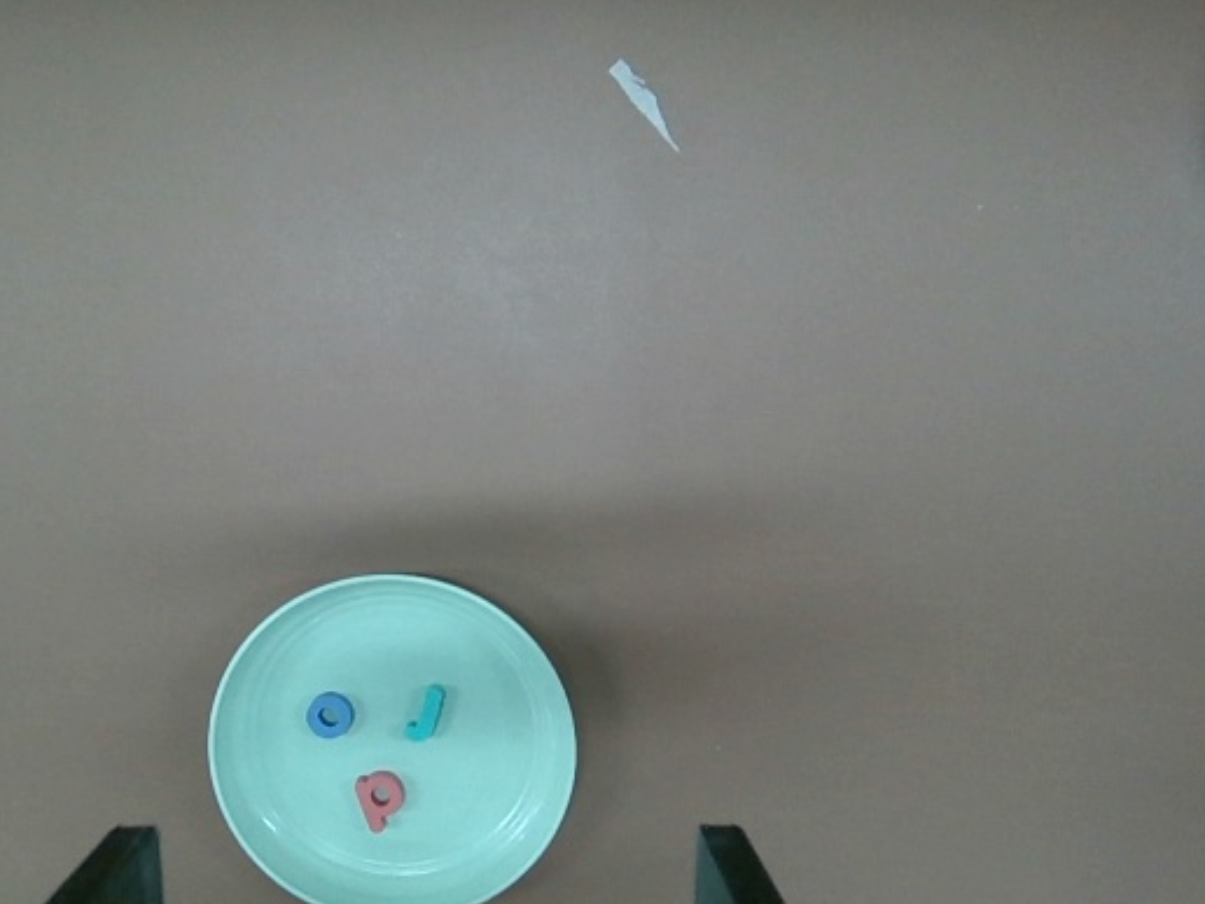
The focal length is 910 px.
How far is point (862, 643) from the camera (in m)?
0.498
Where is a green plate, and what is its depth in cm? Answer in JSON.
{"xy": [374, 638], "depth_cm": 49.7}
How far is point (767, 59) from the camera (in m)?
0.456
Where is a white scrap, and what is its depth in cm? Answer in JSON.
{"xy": [634, 85], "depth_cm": 46.0}
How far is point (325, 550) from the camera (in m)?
0.497
